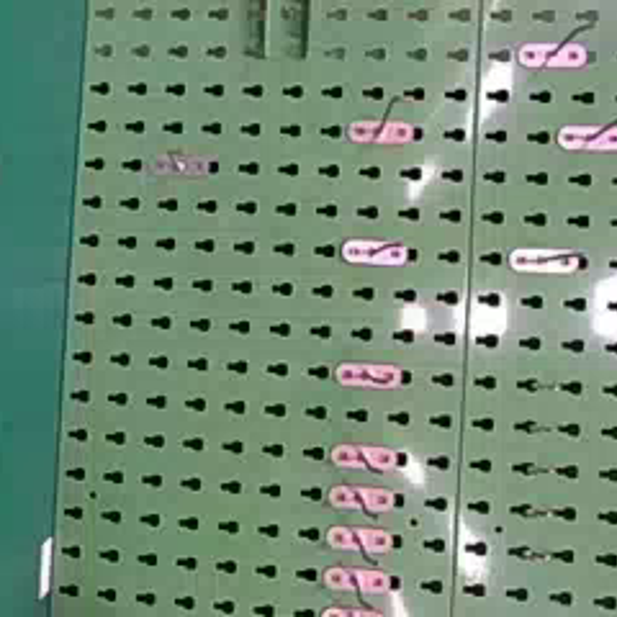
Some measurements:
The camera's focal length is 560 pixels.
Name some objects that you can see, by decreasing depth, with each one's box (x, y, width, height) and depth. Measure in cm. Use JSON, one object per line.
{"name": "pink hook plate", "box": [347, 121, 69, 23], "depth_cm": 71.0}
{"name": "pink hook plate", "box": [342, 239, 69, 28], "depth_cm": 70.6}
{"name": "pink hook plate", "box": [334, 362, 70, 29], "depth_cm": 70.1}
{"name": "pink hook plate", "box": [332, 445, 66, 25], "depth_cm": 69.9}
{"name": "pink hook plate", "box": [326, 527, 67, 28], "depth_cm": 69.8}
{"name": "pink hook plate", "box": [329, 486, 67, 28], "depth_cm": 69.8}
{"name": "pink hook plate", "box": [324, 566, 72, 28], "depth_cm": 69.7}
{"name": "pink hook plate", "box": [517, 41, 72, 28], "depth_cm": 68.3}

